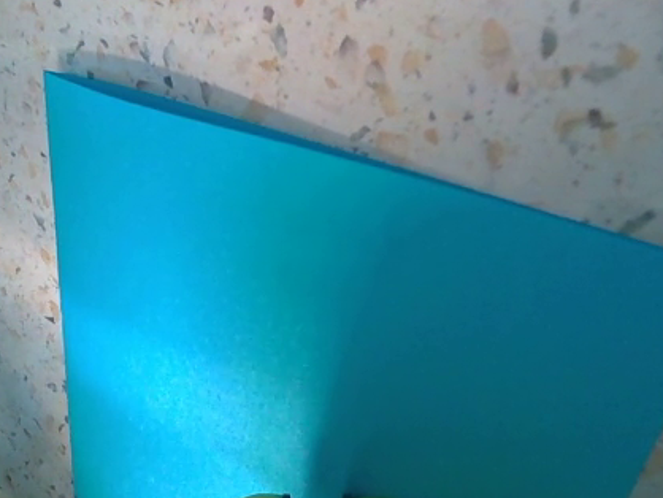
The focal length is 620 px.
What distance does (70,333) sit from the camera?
0.386 feet

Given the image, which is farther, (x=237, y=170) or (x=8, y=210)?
(x=8, y=210)

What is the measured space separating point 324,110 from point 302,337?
30 mm

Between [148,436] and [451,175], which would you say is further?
[148,436]

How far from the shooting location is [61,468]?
13.7 cm

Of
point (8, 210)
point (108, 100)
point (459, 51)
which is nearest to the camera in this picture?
point (459, 51)

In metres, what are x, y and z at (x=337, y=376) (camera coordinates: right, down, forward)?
(0.001, 0.017, 0.082)

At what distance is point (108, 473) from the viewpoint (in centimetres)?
12.3

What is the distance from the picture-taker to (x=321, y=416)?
0.09 meters

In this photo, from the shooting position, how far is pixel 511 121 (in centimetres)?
6.4

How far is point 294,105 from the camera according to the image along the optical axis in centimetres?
7.8

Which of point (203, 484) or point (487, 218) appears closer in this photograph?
point (487, 218)

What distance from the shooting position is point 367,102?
0.07 m

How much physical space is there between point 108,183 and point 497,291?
6.3 centimetres

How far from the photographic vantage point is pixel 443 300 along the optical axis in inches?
2.78

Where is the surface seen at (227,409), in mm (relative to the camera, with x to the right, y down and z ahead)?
(-16, 26, 97)

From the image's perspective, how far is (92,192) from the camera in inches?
3.96

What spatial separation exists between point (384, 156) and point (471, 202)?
1.2cm

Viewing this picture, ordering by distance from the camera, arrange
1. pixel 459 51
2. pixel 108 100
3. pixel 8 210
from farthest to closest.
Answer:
pixel 8 210 → pixel 108 100 → pixel 459 51

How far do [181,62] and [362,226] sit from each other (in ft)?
0.12

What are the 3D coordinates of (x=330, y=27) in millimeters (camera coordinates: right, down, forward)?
(0, -25, 72)

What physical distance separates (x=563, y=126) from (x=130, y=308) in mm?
74
